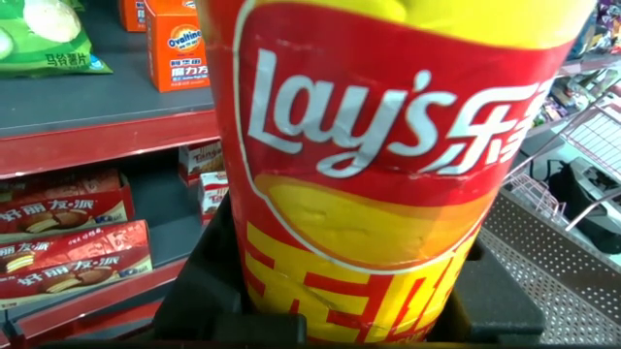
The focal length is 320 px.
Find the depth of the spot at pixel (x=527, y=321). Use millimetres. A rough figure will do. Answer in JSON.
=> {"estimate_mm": 69}
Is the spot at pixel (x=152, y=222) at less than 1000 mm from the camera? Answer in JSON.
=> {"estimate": true}
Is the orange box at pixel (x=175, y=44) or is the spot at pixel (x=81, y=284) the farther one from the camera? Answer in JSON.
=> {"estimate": "spot at pixel (x=81, y=284)"}
